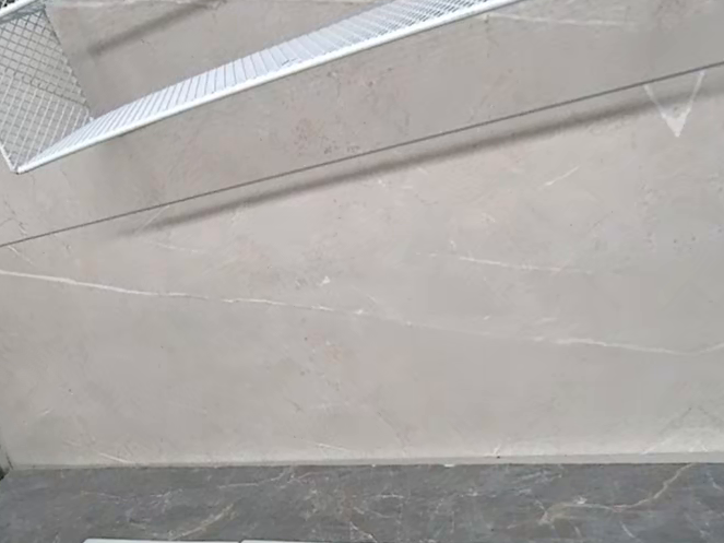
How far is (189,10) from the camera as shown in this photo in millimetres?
554

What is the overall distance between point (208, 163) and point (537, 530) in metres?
0.358

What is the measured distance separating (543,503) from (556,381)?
0.305ft

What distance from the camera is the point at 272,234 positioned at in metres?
0.593

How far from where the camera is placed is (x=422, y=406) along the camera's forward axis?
1.943ft

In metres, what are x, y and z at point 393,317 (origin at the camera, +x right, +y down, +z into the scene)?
(0.022, 0.037, 0.577)

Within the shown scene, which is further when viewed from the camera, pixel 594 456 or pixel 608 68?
pixel 594 456

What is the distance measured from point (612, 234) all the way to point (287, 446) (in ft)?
1.066

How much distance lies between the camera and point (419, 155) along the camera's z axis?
0.532 metres

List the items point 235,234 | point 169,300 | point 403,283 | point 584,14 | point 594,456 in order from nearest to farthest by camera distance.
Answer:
point 584,14, point 594,456, point 403,283, point 235,234, point 169,300

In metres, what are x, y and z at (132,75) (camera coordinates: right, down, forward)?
(-0.180, -0.137, 0.587)

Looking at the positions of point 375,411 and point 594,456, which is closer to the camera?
point 594,456

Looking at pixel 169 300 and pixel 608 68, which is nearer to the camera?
pixel 608 68

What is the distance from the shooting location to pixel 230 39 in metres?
0.549

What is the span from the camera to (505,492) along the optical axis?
508 millimetres

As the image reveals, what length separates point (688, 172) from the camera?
47.5 cm

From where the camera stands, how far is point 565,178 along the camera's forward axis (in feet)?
1.643

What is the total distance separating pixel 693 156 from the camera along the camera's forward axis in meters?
0.472

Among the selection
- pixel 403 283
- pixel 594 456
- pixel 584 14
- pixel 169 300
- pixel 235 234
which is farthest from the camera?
pixel 169 300

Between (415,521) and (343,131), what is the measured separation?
0.866 feet

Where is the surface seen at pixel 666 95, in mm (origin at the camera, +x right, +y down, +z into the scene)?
(174, -90, 467)

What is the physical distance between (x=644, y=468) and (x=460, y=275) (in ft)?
0.579

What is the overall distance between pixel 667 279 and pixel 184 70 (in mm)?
367
